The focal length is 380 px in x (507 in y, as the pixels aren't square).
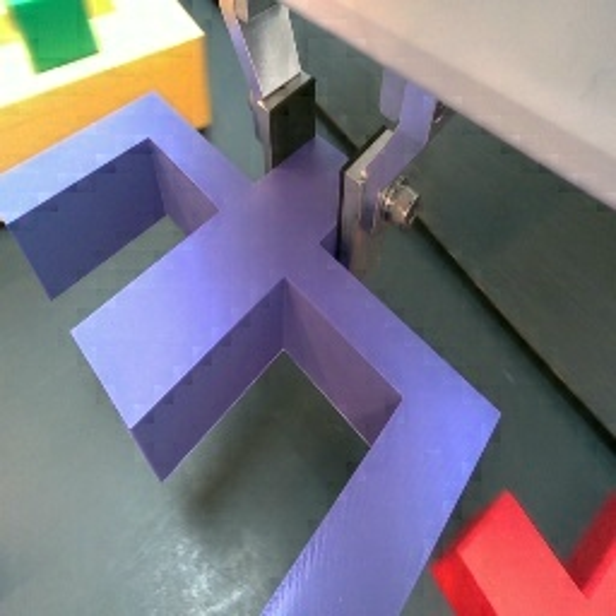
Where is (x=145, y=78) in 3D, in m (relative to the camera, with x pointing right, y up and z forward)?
(-0.098, 0.108, 0.234)

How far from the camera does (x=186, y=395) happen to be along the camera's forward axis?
106 millimetres

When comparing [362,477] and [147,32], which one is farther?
[147,32]

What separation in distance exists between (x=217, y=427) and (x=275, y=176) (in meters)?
0.096

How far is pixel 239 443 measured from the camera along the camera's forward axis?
0.179 meters

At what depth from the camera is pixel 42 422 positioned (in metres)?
0.177

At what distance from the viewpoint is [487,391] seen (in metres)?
0.200

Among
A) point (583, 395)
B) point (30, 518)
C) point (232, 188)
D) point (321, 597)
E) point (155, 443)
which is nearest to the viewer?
point (321, 597)

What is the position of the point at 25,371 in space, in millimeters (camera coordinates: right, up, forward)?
(-139, -24, 188)

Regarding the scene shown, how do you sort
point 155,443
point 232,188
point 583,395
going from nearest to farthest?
1. point 155,443
2. point 232,188
3. point 583,395

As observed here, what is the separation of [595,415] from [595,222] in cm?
7.4

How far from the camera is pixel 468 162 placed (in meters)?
0.227

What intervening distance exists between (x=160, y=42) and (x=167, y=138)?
0.392 feet

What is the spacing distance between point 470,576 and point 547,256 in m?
0.137

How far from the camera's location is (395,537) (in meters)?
0.086

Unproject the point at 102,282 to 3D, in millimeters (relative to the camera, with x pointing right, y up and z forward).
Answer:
(-115, 11, 215)

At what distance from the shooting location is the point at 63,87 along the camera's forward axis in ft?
0.687

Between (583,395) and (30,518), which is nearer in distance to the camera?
(30,518)

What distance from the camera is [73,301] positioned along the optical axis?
20.8cm

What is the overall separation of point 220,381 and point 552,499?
0.540ft

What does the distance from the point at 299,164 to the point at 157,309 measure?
67mm

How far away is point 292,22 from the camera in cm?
30.9
